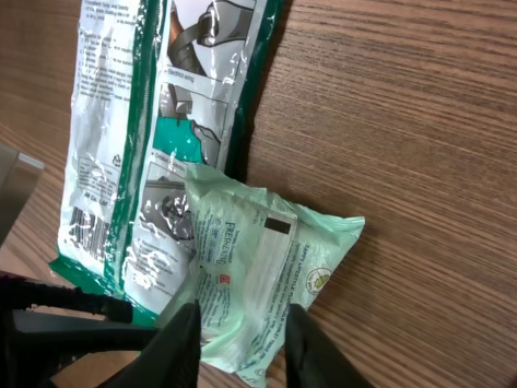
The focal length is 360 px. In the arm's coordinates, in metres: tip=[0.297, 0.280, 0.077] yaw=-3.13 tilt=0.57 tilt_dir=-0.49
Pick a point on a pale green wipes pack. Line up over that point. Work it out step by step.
Pale green wipes pack: at (273, 246)
Spot straight below the gripper: (314, 254)
Gap right in the image ≈ -0.016 m
Gap up in the image ≈ 0.002 m
Image right, in the arm's axes = (cos(yaw), sin(yaw)) = (cos(-3.13), sin(-3.13)) = (-1.000, -0.012)
Image up, in the arm's axes = (-sin(yaw), cos(yaw)) = (0.012, -1.000)
Move = gap right · image right + gap up · image up = -0.016 · (-1.000, -0.012) + 0.002 · (0.012, -1.000) = (0.016, -0.002) m
New position = tip + move = (0.297, 0.280) + (0.016, -0.002) = (0.313, 0.278) m
Distance to move = √(0.016² + (-0.002)²) = 0.016 m
Lined up to begin with (within 0.02 m)? 0.016 < 0.02, so yes
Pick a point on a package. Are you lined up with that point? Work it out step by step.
Package: at (172, 55)
Spot straight below the gripper: (314, 254)
Gap right in the image ≈ -0.086 m
Gap up in the image ≈ 0.089 m
Image right, in the arm's axes = (cos(yaw), sin(yaw)) = (cos(-3.13), sin(-3.13)) = (-1.000, -0.012)
Image up, in the arm's axes = (-sin(yaw), cos(yaw)) = (0.012, -1.000)
Move = gap right · image right + gap up · image up = -0.086 · (-1.000, -0.012) + 0.089 · (0.012, -1.000) = (0.087, -0.088) m
New position = tip + move = (0.297, 0.280) + (0.087, -0.088) = (0.384, 0.192) m
Distance to move = √(0.087² + (-0.088)²) = 0.124 m
Lined up (within 0.02 m)? 0.124 ≥ 0.02, so no
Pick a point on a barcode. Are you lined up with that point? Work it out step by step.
Barcode: at (89, 231)
Spot straight below the gripper: (314, 254)
Gap right in the image ≈ -0.165 m
Gap up in the image ≈ -0.019 m (as if seen from straight overhead; perspective puts the point's pixel above the landing spot)
Image right, in the arm's axes = (cos(yaw), sin(yaw)) = (cos(-3.13), sin(-3.13)) = (-1.000, -0.012)
Image up, in the arm's axes = (-sin(yaw), cos(yaw)) = (0.012, -1.000)
Move = gap right · image right + gap up · image up = -0.165 · (-1.000, -0.012) + (-0.019) · (0.012, -1.000) = (0.165, 0.021) m
New position = tip + move = (0.297, 0.280) + (0.165, 0.021) = (0.462, 0.301) m
Distance to move = √(0.165² + 0.021²) = 0.166 m
Lined up (within 0.02 m)? 0.166 ≥ 0.02, so no
